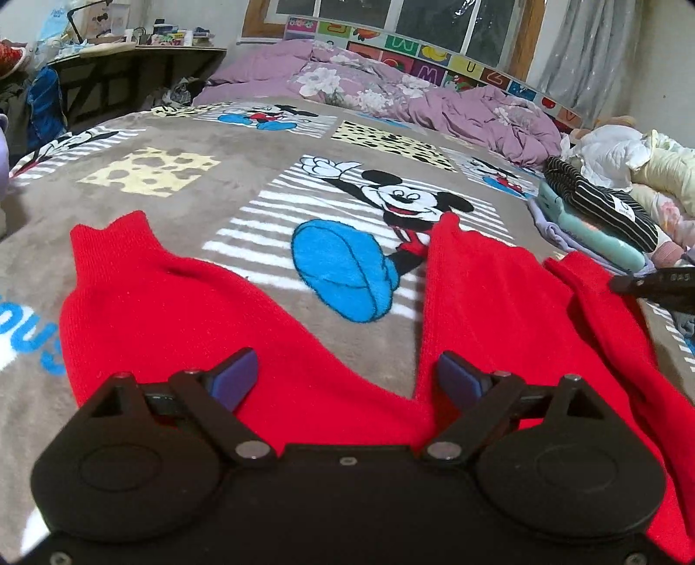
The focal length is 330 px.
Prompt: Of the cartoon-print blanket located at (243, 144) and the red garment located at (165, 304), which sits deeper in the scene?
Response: cartoon-print blanket

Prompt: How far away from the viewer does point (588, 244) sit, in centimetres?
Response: 40.7

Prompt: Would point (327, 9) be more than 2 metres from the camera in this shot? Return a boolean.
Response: False

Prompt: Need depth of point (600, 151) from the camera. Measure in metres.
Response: 0.877

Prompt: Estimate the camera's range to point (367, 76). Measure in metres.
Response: 1.201

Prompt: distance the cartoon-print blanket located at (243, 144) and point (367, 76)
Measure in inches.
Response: 40.7

